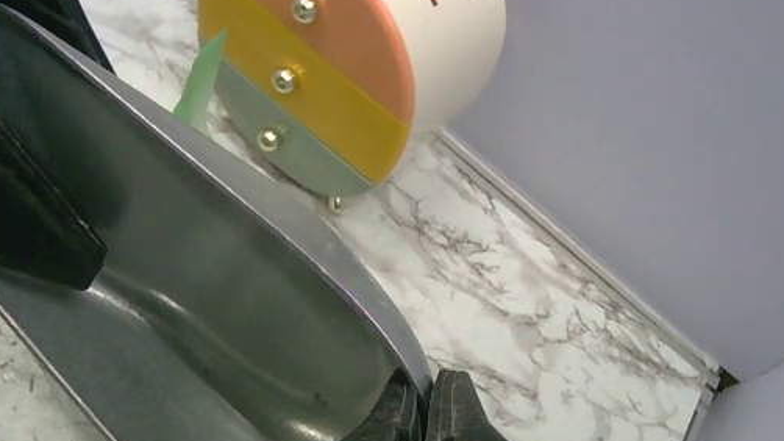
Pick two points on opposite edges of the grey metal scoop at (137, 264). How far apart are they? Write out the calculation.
Physical size ≈ 6.8 cm
Opposite edges: (36, 352), (250, 167)
Size in pixels = √((250 - 36)² + (352 - 167)²) = 283 px
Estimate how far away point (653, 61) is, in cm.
59.8
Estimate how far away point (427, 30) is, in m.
0.484
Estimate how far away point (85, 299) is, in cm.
15.4
